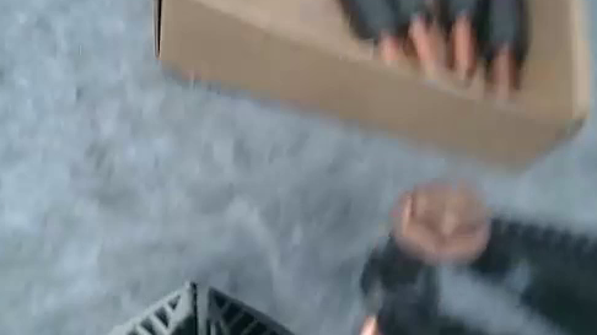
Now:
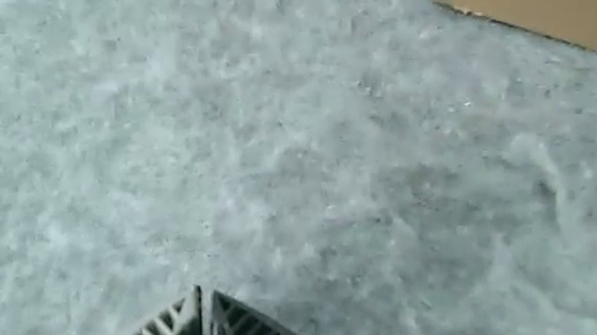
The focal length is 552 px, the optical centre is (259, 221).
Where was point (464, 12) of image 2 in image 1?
[192, 79]
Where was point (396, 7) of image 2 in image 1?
[125, 74]
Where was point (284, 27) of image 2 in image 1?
[5, 96]
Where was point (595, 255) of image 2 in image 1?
[316, 316]
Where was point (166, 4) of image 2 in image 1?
out of view
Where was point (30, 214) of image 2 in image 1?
out of view
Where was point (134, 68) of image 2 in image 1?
out of view
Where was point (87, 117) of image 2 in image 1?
out of view
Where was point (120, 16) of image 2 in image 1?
out of view
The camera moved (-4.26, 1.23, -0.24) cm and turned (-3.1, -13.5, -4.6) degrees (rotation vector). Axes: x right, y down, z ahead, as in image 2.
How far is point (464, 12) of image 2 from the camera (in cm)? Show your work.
Same point in image 1: (192, 79)
Lens distortion: small
Corrected for the turn = (192, 79) rotated by (3.1, 13.5, 4.6) degrees = (336, 47)
Disparity in x = 336 - 464 = -128 px
Pixels from centre = 336 - 259 = 77 px
Depth = (focal length * move right - pixels from centre * move ahead) / disparity = (552 * (-4.26) - 77 * (-0.24)) / (-128) = (-2351.52 - (-18.48)) / (-128) = -2333.04 / (-128) = 18.2 cm
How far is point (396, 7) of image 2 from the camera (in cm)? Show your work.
Same point in image 1: (125, 74)
Lens distortion: small
Corrected for the turn = (125, 74) rotated by (3.1, 13.5, 4.6) degrees = (270, 41)
Disparity in x = 270 - 396 = -126 px
Pixels from centre = 270 - 259 = 11 px
Depth = (focal length * move right - pixels from centre * move ahead) / disparity = (552 * (-4.26) - 11 * (-0.24)) / (-126) = (-2351.52 - (-2.64)) / (-126) = -2348.88 / (-126) = 18.6 cm
